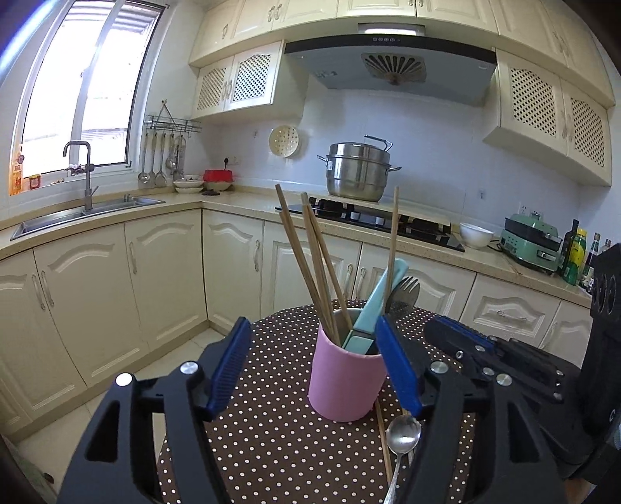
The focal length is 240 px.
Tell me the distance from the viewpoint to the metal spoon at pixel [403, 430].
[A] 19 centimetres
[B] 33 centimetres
[A]

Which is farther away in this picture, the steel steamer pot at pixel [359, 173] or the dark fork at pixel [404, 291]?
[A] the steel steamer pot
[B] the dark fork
[A]

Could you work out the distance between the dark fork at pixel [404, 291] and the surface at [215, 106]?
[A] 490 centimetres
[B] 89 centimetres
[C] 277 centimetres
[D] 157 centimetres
[D]

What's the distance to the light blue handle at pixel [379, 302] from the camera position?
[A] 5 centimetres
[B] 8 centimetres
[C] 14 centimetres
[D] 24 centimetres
[D]

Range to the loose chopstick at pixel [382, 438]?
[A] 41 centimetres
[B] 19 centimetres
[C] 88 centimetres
[B]

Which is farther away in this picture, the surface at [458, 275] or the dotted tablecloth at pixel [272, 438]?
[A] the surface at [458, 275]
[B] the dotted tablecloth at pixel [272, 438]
[A]

